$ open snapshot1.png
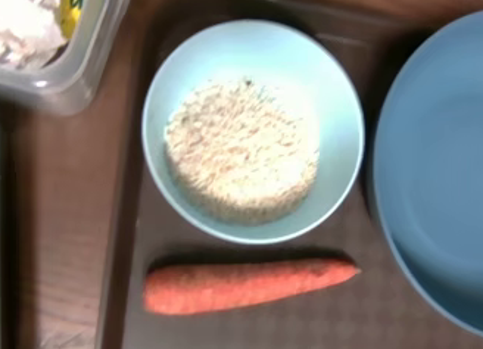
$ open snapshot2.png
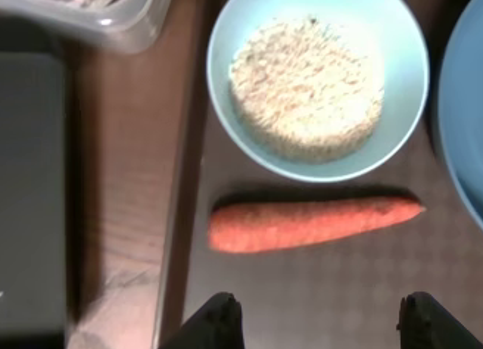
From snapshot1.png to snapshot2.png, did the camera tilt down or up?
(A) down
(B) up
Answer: (A)
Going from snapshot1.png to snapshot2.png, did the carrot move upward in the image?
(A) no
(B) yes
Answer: (B)
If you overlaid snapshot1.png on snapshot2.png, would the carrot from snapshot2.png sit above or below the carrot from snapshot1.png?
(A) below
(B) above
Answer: (B)
